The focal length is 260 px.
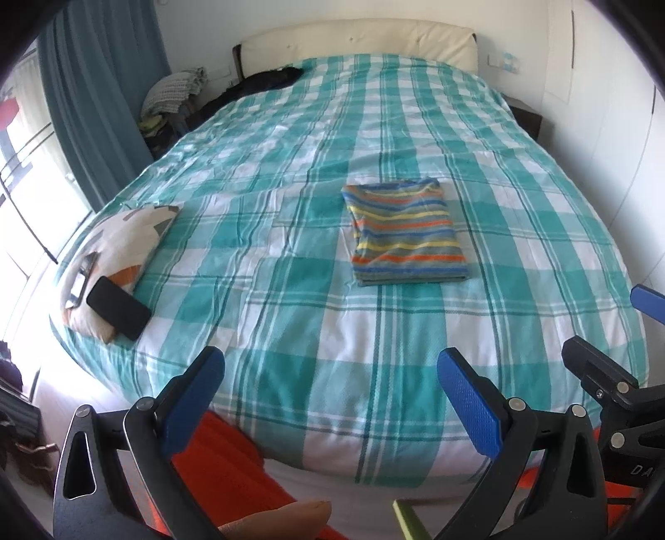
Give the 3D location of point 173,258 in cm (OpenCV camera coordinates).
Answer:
(-34.7, -3.9, 49.5)

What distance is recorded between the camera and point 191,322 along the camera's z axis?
385 mm

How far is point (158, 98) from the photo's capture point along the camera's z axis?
1.365m

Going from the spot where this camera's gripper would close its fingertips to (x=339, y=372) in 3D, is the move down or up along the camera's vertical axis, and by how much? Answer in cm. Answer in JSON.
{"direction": "down", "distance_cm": 9.2}

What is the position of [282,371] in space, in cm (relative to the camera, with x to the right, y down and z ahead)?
(-6.3, 12.9, 32.5)

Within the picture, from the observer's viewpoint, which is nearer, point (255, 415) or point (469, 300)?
point (255, 415)

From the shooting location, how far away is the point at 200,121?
1.518 metres

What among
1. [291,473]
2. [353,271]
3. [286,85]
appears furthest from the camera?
[286,85]

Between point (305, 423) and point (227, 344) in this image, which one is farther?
point (227, 344)

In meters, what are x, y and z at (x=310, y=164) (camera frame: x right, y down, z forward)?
(-0.050, -0.295, 0.635)

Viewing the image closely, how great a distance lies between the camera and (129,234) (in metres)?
0.482

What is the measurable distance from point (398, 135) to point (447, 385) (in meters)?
0.817

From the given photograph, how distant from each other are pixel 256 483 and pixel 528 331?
42.4 cm

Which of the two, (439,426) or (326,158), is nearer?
(439,426)

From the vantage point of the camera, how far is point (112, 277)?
41.4 cm

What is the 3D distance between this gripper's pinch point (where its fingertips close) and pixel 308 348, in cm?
22.3

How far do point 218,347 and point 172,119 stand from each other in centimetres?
225.8

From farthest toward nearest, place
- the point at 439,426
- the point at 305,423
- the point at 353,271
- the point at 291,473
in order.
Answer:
the point at 291,473, the point at 353,271, the point at 305,423, the point at 439,426

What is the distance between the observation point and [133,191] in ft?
2.576

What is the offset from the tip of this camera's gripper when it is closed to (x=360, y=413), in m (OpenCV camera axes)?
(0.039, 0.139, 0.157)

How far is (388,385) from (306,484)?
55.8cm

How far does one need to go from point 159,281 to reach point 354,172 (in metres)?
0.512

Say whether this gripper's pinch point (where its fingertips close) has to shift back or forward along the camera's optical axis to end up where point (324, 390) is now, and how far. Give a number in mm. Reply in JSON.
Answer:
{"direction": "forward", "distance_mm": 178}

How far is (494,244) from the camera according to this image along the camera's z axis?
1.319ft

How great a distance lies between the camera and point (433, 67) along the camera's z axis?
1.079m

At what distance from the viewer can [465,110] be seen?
889 mm

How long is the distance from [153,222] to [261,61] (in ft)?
5.395
